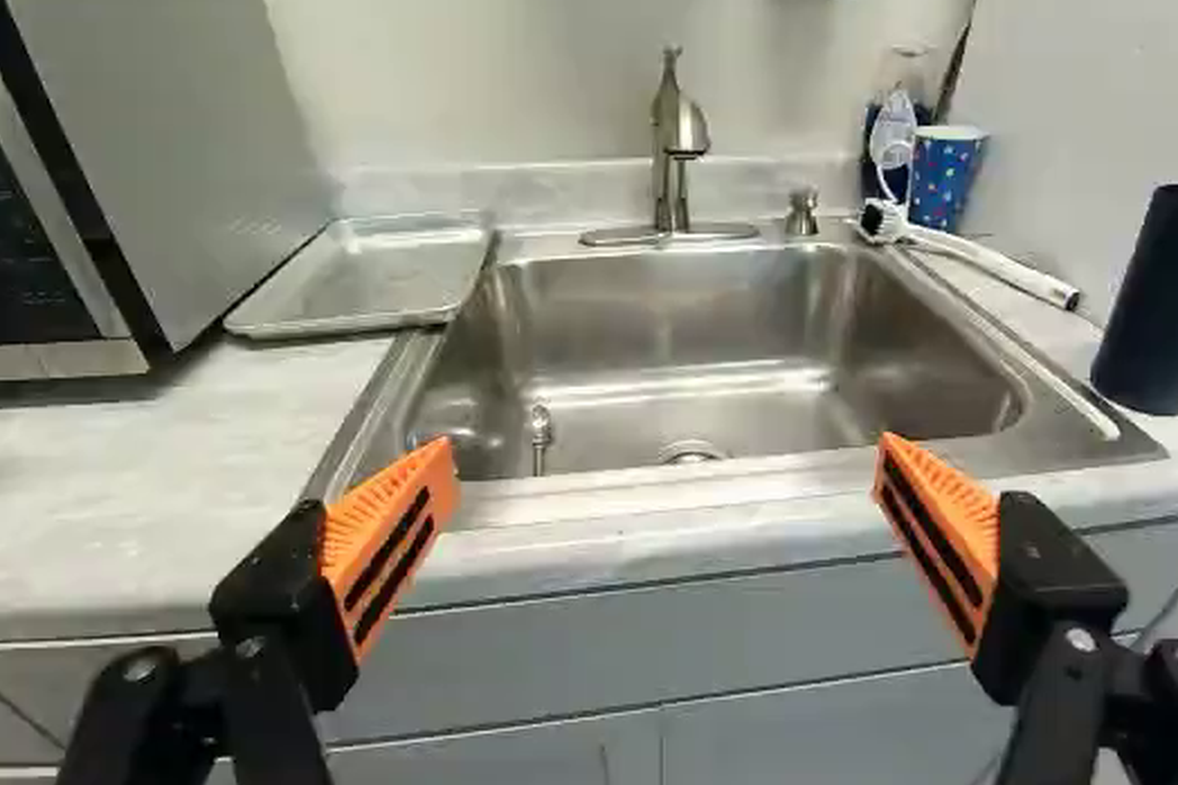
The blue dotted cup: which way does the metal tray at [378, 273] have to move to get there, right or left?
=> Right.
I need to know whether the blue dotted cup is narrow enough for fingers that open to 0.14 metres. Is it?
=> Yes.
